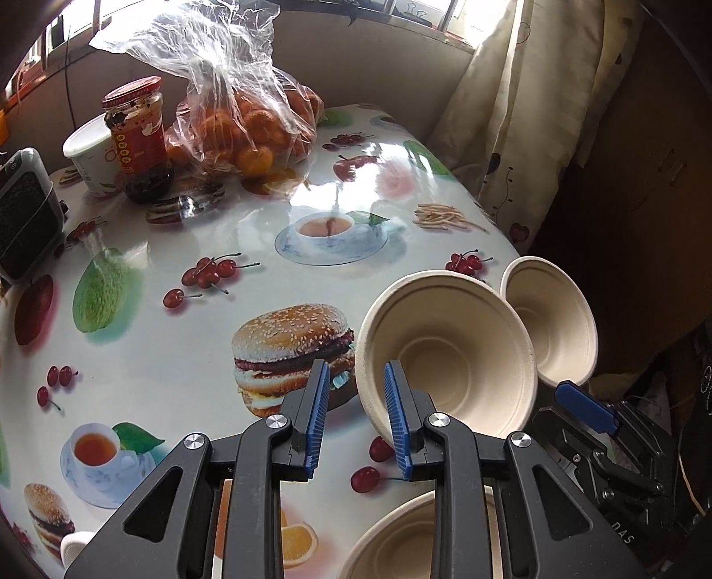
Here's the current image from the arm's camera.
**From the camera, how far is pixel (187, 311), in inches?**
7.2 inches.

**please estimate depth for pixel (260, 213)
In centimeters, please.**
24.9 centimeters.

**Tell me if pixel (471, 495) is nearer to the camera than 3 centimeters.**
No.

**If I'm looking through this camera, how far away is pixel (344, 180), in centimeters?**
30.4 centimeters.

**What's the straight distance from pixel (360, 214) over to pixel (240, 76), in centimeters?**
22.2 centimeters.

